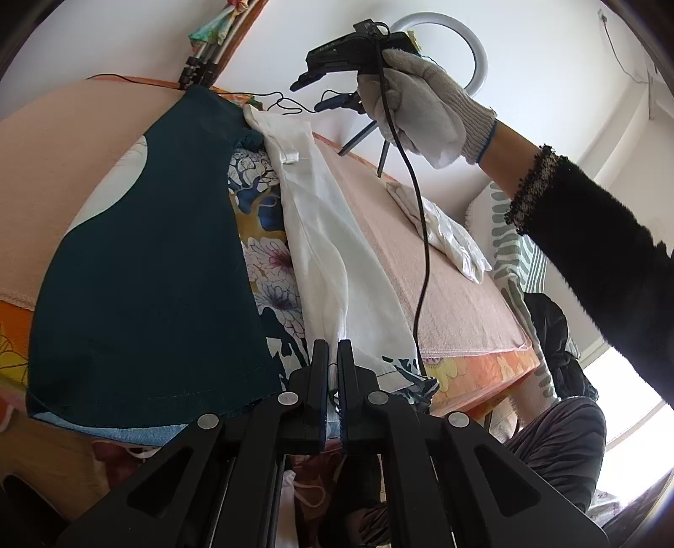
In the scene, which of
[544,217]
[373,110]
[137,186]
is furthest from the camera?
[373,110]

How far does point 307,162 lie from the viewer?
1.032ft

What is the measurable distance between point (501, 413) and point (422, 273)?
3.656 feet

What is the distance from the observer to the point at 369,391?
0.083 meters

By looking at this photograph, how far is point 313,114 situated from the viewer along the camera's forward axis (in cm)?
56.0

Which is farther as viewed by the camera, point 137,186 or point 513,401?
point 513,401

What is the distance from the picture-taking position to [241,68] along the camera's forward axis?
419 mm

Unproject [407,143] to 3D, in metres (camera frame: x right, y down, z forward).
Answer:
(0.077, -0.140, 0.232)

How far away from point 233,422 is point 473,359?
283mm

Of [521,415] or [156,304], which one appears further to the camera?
[521,415]

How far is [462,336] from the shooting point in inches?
10.99

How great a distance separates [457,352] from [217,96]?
0.550 metres

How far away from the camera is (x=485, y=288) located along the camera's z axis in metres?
0.522

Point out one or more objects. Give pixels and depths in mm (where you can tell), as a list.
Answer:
- ring light (447, 47)
- teal garment (160, 261): 116 mm
- white garment (333, 249): 195 mm

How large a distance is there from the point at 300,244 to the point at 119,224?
12.8 centimetres

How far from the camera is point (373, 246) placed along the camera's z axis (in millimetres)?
283

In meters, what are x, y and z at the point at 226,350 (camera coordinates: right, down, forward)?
(-0.048, 0.032, 0.108)

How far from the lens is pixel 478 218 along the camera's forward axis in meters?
0.815
